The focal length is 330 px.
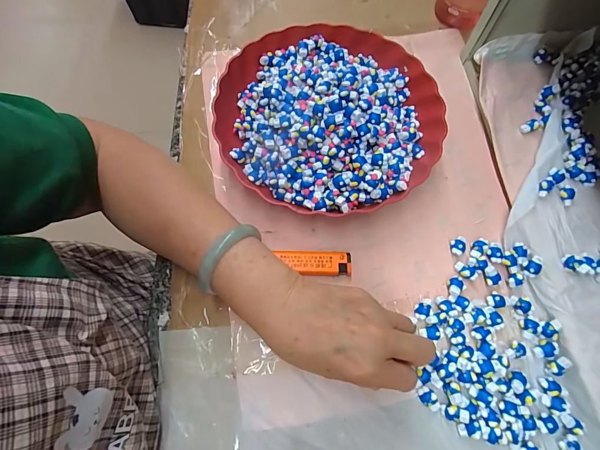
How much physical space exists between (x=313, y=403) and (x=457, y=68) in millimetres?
444

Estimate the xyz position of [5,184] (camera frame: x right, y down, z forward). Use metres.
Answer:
(-0.183, -0.025, 0.206)

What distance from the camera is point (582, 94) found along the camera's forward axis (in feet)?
1.280

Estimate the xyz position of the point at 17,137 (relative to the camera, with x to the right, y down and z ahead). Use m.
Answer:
(-0.185, -0.057, 0.218)

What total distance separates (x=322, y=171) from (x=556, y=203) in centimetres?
24.6

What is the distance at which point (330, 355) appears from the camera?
23.6cm

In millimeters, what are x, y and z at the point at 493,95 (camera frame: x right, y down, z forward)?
(232, -156, 400)

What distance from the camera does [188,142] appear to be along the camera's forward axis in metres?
0.389

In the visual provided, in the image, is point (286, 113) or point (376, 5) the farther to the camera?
point (376, 5)

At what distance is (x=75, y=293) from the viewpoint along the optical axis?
21.6cm

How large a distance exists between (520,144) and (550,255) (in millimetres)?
132

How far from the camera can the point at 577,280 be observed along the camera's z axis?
1.039ft

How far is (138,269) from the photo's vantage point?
39.4 centimetres

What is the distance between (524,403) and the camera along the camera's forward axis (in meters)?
0.288

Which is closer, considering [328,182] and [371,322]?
[371,322]

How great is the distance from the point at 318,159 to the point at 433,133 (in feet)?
0.439

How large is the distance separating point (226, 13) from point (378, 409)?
53.4 cm

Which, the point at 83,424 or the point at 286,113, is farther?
the point at 286,113

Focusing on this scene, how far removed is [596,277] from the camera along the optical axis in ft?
1.041

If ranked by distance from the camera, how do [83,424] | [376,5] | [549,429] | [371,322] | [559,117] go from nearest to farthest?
[83,424], [371,322], [549,429], [559,117], [376,5]

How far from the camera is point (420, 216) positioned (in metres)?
0.366

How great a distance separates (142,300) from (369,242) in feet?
0.832

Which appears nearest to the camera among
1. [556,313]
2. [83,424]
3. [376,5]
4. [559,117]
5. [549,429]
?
[83,424]
